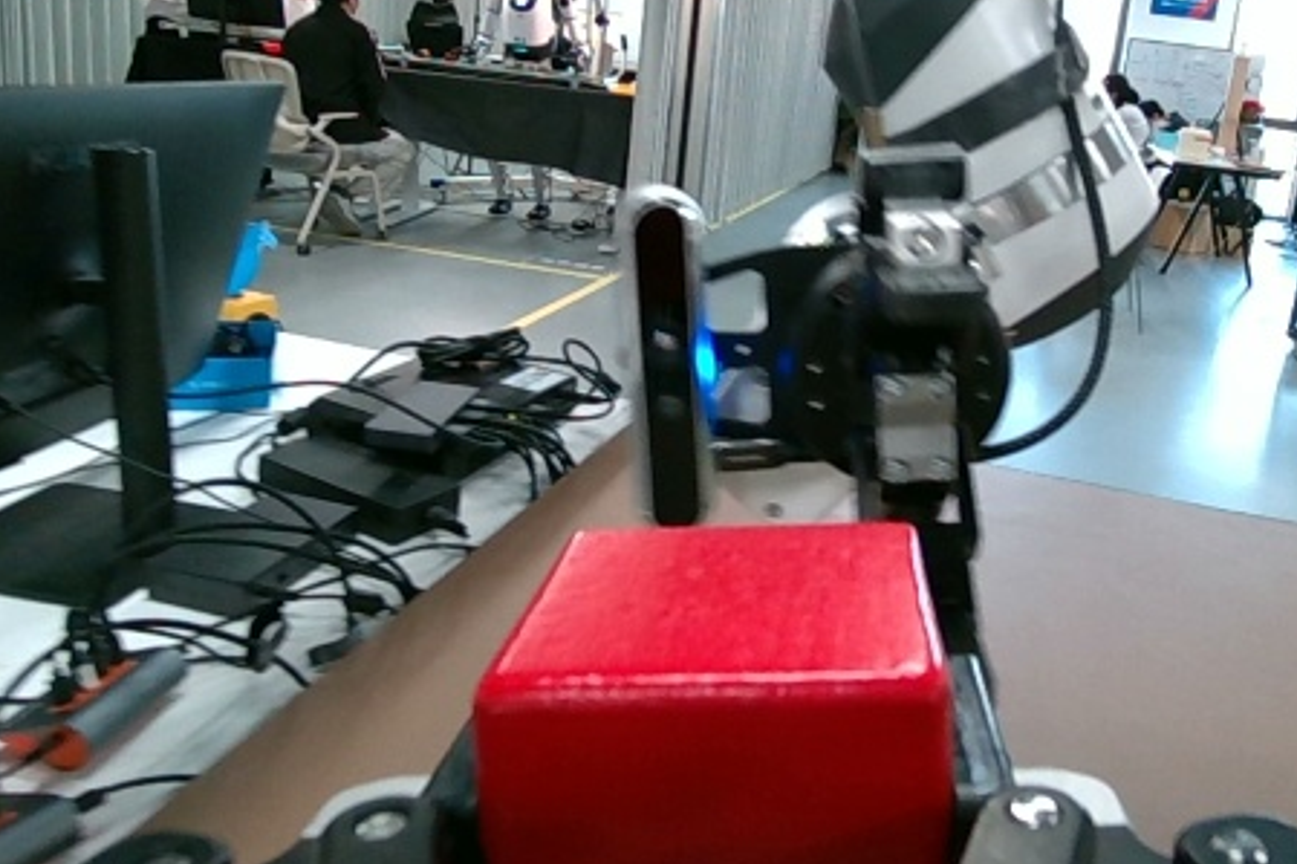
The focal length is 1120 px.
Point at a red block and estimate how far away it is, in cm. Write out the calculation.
Location: (717, 706)
Edges: (478, 749), (951, 749)
Size in the image = 951 - 478 = 473 px
Real size ≈ 4.8 cm
Distance from the camera = focal length × real size / size in the image = 1120 × 4.8 / 473 = 11.4 cm
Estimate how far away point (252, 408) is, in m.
1.267
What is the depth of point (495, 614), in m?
0.900
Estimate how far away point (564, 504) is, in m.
1.121
